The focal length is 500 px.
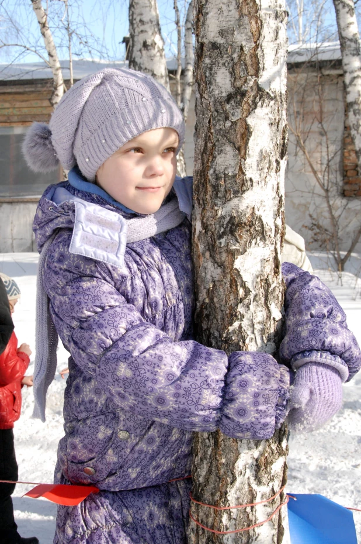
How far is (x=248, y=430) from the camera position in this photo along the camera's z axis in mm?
1082

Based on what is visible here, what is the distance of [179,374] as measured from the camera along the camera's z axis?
1092 millimetres

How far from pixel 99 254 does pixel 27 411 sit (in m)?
2.50

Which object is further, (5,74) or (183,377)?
(5,74)

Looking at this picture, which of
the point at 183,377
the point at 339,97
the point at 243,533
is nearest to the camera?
the point at 183,377

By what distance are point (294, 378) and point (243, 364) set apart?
0.13 metres

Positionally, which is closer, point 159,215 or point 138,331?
point 138,331

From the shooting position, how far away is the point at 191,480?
4.51 ft

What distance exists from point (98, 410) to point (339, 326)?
646 millimetres

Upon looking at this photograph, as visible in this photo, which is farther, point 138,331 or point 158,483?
point 158,483

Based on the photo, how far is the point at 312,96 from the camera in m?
8.56

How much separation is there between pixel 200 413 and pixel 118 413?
301 millimetres

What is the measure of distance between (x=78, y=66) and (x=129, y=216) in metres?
10.6

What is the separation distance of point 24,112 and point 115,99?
9.39 m

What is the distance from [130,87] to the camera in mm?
1264

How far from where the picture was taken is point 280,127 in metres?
1.26

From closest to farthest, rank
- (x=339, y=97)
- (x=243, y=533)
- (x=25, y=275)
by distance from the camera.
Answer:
(x=243, y=533)
(x=25, y=275)
(x=339, y=97)

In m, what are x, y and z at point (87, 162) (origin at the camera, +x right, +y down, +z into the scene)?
(-0.25, -0.29, 1.32)

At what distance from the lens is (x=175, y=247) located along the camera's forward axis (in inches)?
54.5

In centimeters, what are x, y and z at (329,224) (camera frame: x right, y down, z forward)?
(264, -84, 884)

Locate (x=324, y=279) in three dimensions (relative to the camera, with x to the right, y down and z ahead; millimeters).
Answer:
(2005, 110, 6949)

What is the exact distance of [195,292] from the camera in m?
1.35

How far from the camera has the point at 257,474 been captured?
1.28 metres
